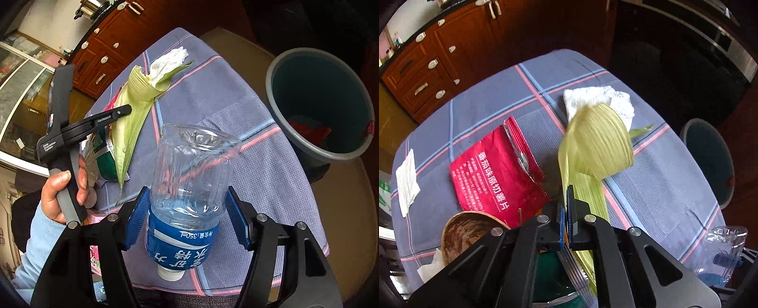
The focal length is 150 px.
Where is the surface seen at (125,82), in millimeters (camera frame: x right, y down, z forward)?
(-192, -219, 383)

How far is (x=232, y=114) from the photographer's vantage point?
16.7 cm

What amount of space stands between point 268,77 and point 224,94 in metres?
0.112

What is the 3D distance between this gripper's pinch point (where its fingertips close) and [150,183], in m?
0.095

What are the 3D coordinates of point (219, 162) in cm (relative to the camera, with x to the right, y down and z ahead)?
(2.2, 0.7, 9.8)

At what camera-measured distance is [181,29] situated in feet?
1.063

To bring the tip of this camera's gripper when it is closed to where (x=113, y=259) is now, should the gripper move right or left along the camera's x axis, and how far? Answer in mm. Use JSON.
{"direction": "left", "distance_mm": 32}

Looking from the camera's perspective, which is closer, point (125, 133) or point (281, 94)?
point (125, 133)

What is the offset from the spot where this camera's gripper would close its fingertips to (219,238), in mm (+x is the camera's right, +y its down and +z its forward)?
(33, 54, 4)

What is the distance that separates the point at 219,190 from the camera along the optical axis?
0.097m

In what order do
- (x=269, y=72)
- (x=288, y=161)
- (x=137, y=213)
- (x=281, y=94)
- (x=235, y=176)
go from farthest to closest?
(x=281, y=94) > (x=269, y=72) > (x=235, y=176) > (x=288, y=161) > (x=137, y=213)

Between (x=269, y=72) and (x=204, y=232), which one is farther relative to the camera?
(x=269, y=72)

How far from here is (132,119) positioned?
0.228 meters

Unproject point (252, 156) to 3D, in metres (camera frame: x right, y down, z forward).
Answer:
(0.067, 0.004, 0.141)

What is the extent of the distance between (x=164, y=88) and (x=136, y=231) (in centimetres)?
23.9

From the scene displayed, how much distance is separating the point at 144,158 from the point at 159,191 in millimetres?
139

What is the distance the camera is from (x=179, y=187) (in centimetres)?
9.4

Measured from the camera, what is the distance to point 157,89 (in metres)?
0.238

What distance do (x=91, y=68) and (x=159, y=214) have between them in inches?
51.29

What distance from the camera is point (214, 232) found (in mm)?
98

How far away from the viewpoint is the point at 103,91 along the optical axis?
3.561 feet

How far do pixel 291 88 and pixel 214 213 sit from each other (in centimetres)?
35.1

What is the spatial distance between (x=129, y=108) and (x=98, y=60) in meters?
1.086

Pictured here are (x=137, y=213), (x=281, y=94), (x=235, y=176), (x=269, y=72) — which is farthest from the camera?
(x=281, y=94)

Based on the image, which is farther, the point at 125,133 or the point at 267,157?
the point at 125,133

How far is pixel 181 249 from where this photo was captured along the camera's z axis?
0.087 metres

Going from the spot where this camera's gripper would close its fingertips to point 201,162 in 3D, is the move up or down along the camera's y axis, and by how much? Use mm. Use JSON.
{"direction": "up", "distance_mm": 31}
